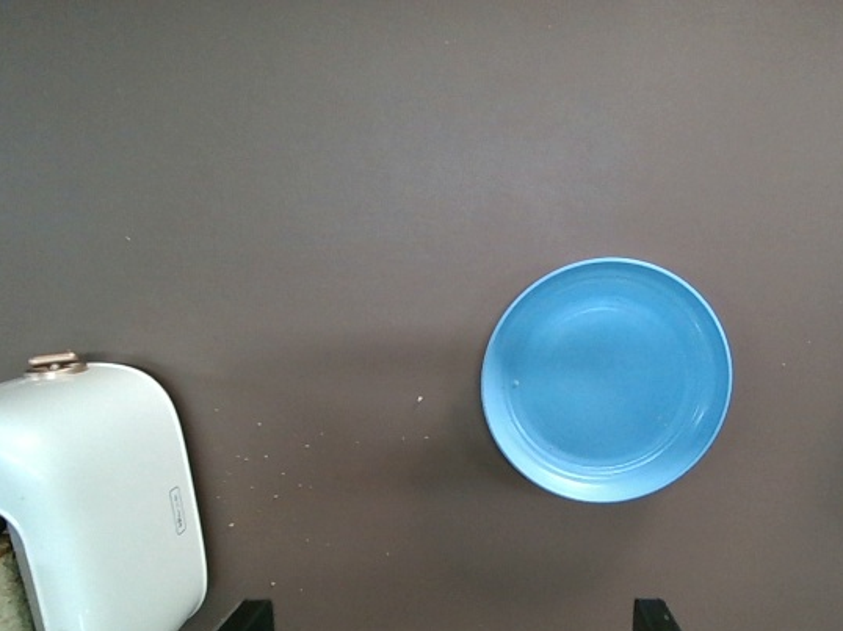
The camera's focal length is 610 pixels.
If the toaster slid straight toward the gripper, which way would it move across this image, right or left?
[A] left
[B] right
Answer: [B]
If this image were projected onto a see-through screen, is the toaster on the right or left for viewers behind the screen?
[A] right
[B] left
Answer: [A]
